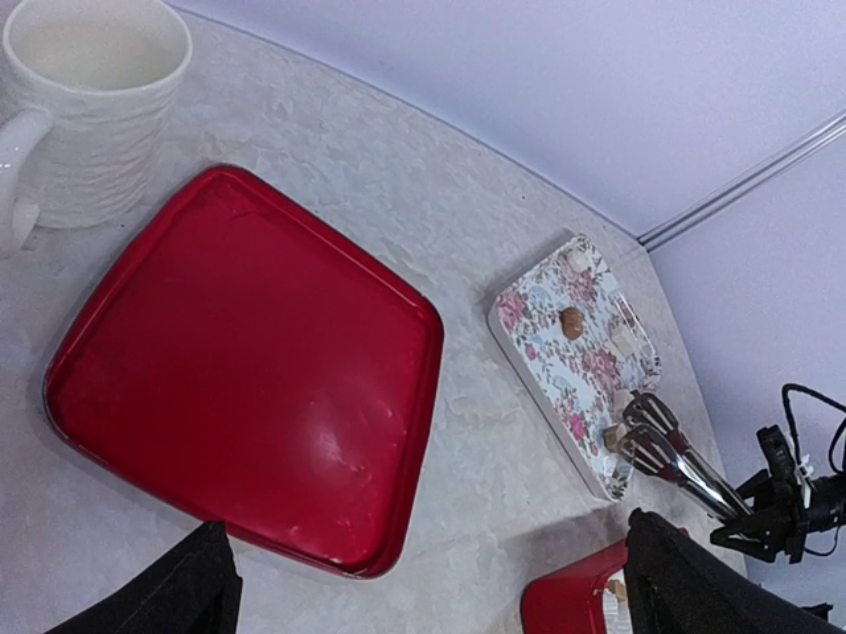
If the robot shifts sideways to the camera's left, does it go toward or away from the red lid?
toward
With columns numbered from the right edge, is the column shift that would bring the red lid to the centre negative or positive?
negative
